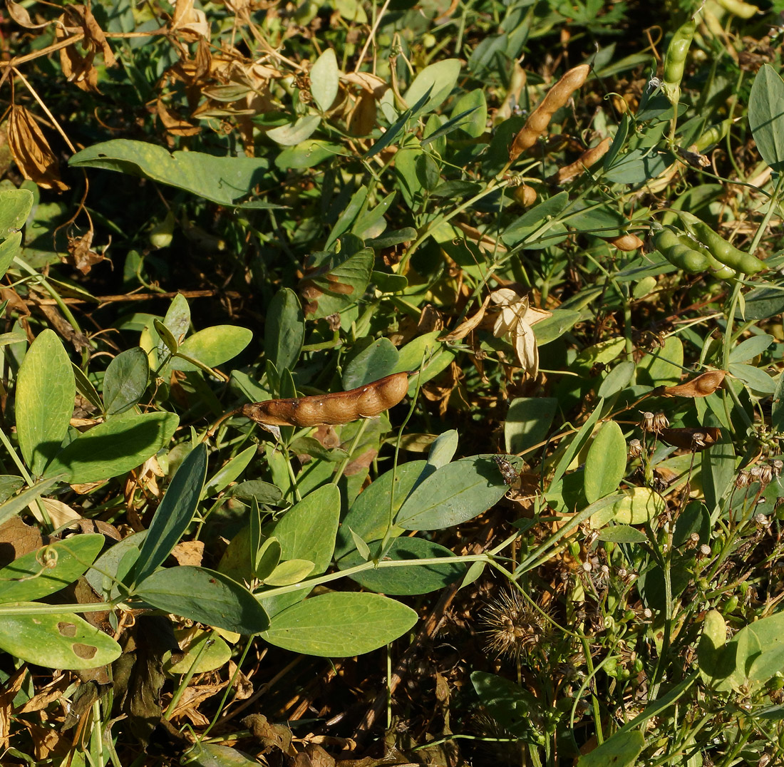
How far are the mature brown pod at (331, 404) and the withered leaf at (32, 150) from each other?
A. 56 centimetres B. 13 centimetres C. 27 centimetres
B
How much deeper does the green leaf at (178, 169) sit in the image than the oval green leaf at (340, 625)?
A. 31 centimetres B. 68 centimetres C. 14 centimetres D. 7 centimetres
D
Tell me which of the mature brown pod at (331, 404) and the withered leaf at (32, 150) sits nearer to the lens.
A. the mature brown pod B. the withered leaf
A
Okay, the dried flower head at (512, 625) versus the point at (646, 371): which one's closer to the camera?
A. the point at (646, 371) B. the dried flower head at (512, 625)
B
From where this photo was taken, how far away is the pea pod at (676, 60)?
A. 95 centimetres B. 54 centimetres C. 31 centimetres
C
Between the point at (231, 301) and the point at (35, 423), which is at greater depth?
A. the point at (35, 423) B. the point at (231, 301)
B
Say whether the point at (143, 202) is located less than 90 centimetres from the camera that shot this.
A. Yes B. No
A
